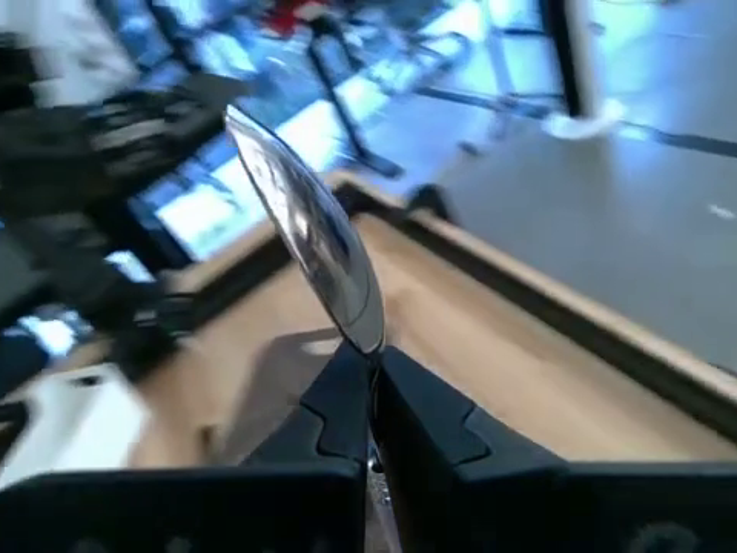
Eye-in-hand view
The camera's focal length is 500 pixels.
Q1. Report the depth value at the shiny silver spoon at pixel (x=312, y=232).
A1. 0.096 m

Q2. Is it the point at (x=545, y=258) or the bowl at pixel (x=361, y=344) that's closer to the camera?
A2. The bowl at pixel (x=361, y=344)

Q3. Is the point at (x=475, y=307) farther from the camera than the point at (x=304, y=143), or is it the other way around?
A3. The point at (x=304, y=143)

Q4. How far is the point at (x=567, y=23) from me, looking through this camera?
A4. 1.958 m

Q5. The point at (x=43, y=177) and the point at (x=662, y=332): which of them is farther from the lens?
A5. The point at (x=662, y=332)

